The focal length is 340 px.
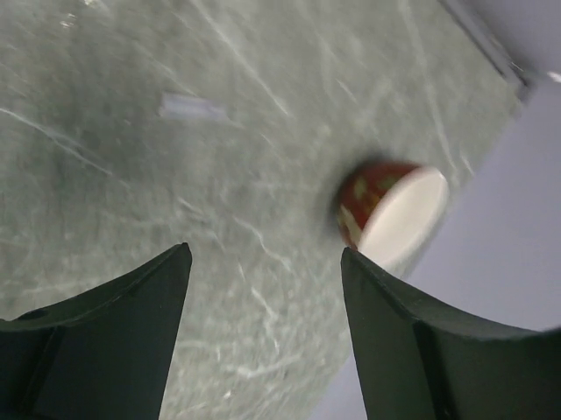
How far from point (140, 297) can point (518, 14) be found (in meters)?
0.411

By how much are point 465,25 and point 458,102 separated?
87 millimetres

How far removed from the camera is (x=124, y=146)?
0.203 metres

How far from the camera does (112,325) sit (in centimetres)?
8.0

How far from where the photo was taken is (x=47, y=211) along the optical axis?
19.8 cm

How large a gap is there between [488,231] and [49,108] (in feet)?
1.877

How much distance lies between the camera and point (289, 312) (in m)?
0.431

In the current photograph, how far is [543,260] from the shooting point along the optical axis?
474 mm

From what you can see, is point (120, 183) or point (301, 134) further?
point (301, 134)

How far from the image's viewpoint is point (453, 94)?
373 millimetres

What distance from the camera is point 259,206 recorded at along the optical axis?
0.296 metres

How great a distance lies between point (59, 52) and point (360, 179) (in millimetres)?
246

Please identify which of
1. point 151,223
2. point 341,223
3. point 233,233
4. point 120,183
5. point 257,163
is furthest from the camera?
point 341,223

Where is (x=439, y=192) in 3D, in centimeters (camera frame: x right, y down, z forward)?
(15.9, -1.9, 33.9)

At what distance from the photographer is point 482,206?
53.4 cm

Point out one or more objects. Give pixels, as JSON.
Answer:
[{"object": "bowl", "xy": [390, 214]}]

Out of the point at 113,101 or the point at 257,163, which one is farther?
the point at 257,163

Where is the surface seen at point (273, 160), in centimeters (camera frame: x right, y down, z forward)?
(-0.4, -4.2, 27.7)
